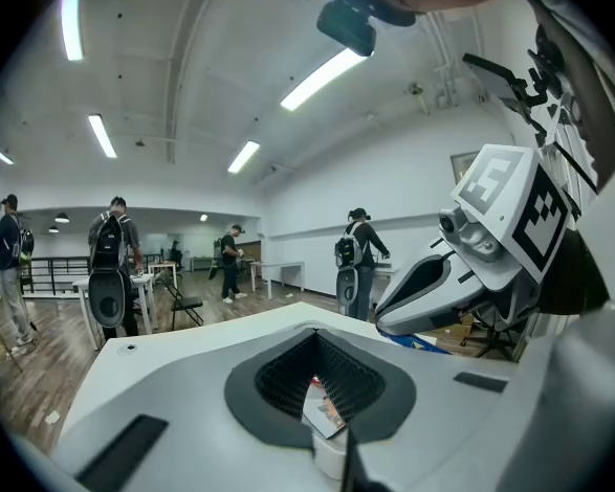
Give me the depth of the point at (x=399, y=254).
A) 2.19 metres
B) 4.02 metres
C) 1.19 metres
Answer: A
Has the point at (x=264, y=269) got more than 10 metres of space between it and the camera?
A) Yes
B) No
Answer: B
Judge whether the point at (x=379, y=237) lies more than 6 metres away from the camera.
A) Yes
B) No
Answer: B
